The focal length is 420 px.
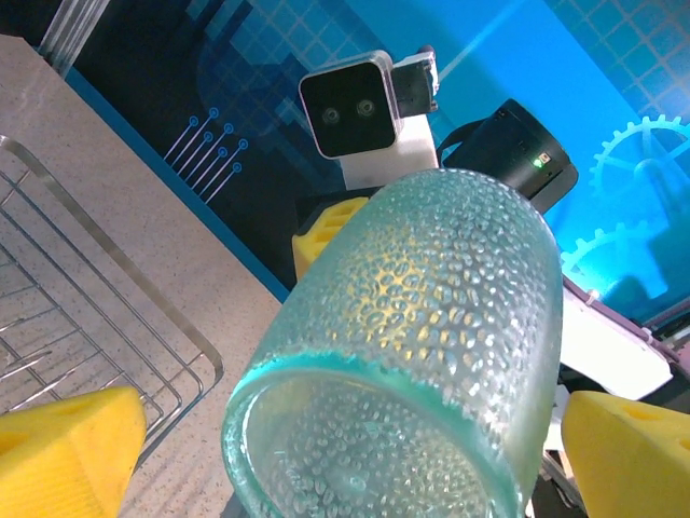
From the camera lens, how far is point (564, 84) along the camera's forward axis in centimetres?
59.1

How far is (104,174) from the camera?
2.015ft

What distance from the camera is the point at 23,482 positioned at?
6.2 centimetres

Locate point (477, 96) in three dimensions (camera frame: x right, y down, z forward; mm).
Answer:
(196, -240, 621)

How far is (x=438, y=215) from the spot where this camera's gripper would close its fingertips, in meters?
0.049

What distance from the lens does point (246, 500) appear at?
0.274 feet

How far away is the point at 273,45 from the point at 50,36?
388 millimetres

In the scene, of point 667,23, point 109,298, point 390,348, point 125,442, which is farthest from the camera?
point 667,23

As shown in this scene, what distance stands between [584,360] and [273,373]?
0.382 meters

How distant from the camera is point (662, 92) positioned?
568 mm

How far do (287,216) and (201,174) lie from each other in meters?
0.177

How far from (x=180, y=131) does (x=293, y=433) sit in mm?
769

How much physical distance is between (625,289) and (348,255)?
0.727 meters

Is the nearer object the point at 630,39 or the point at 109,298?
the point at 109,298

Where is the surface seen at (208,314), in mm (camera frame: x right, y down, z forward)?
(-191, 79, 588)

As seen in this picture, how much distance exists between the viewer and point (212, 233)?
71.8cm

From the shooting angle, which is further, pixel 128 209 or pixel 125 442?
pixel 128 209

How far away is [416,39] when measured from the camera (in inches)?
24.21

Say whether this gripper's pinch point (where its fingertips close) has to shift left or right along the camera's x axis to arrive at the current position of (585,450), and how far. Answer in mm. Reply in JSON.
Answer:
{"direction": "right", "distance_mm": 48}

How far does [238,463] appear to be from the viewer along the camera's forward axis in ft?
0.266

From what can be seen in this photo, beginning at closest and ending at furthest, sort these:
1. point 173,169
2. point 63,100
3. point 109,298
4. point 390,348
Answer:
point 390,348
point 109,298
point 63,100
point 173,169

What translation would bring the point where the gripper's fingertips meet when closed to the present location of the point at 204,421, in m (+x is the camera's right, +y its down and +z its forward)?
(-0.161, 0.150, 0.380)

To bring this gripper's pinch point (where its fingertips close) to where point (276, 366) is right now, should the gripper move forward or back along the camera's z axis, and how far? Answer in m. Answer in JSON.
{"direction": "back", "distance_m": 0.025}

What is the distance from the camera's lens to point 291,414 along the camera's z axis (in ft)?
0.250

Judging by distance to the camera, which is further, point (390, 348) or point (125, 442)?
point (125, 442)

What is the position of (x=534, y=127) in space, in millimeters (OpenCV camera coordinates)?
(111, -77, 245)

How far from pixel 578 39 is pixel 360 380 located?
0.679m
